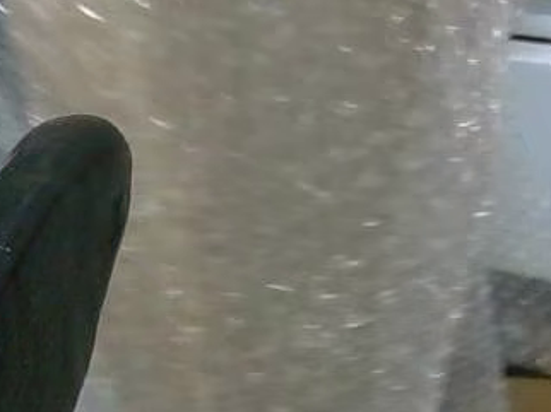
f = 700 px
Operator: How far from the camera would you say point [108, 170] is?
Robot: 3.6 inches
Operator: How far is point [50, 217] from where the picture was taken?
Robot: 2.9 inches
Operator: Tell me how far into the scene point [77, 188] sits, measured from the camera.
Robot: 3.2 inches
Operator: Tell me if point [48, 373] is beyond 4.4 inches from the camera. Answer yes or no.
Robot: No
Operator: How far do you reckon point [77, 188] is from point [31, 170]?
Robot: 0.2 inches
